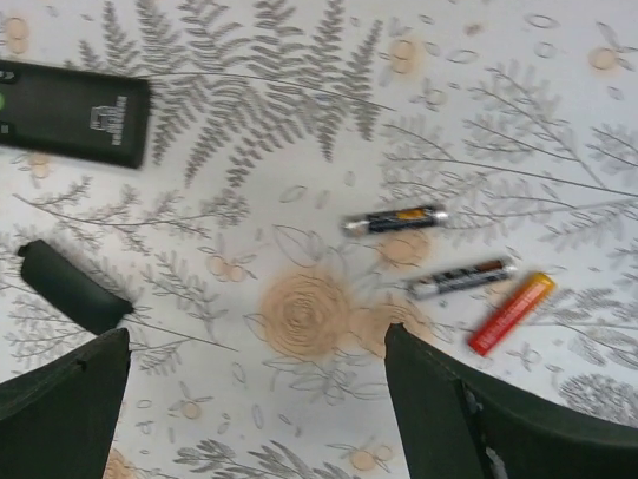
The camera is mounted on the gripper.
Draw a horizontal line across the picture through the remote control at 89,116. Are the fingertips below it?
Yes.
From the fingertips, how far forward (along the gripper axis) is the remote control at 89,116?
10.8 centimetres.
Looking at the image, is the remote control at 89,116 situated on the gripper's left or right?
Left.
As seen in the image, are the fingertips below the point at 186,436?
No.
